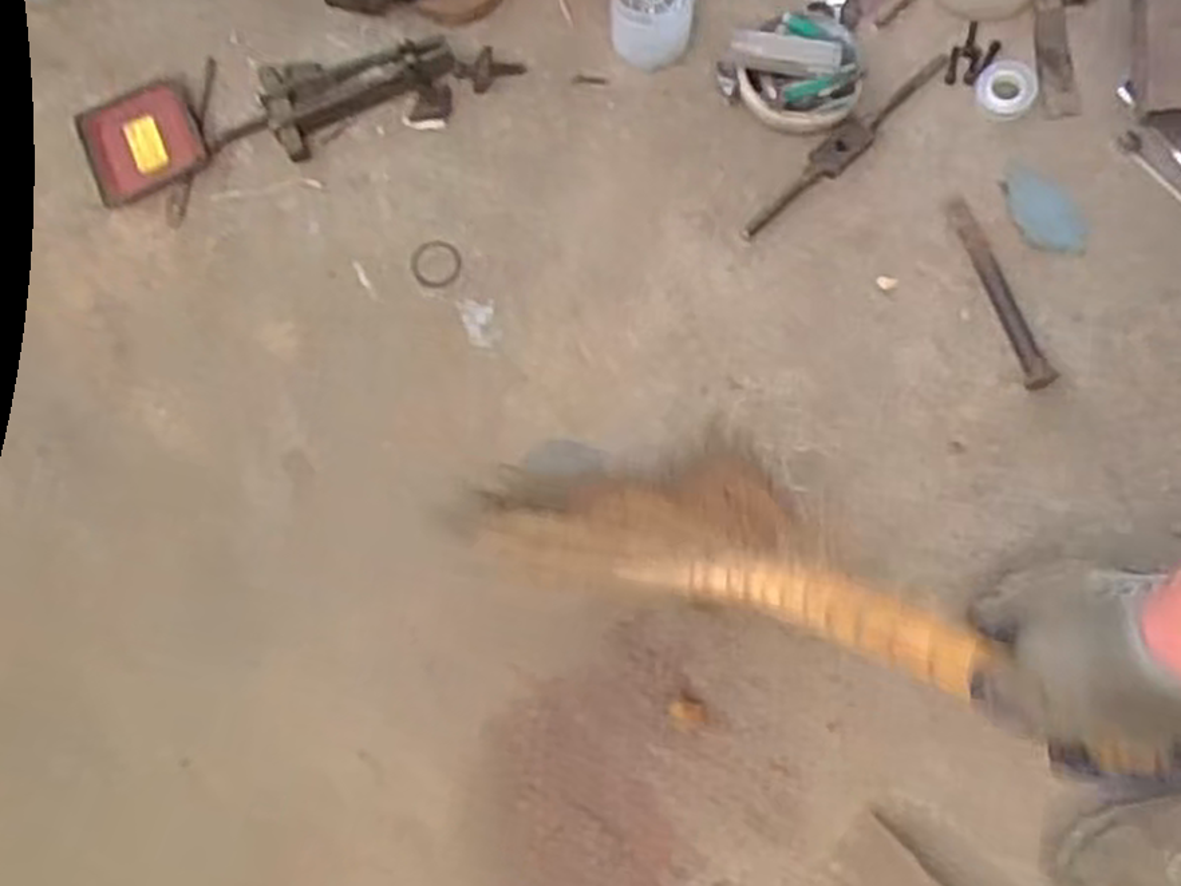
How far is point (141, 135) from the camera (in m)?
1.102
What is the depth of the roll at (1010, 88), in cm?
111.6
